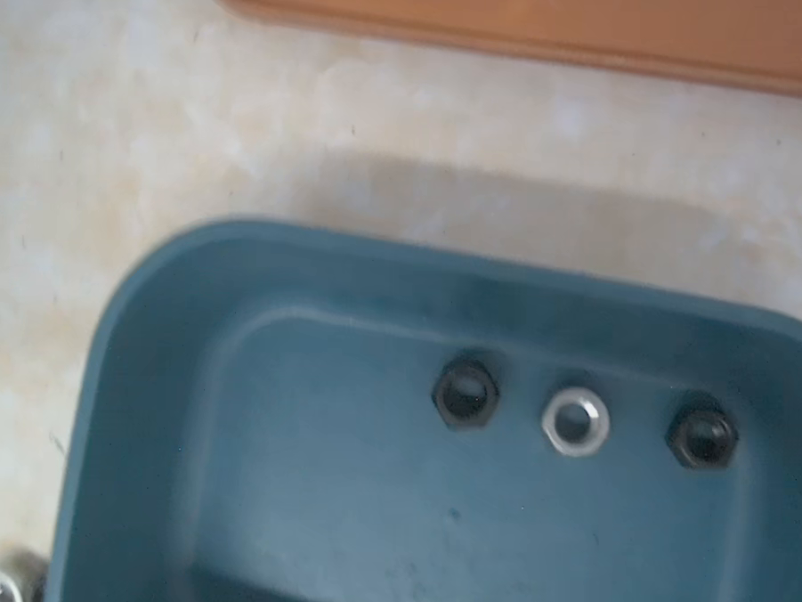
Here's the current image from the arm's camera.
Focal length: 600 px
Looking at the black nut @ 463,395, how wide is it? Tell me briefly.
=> 0.024 metres
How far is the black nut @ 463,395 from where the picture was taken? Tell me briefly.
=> The depth is 0.235 metres.
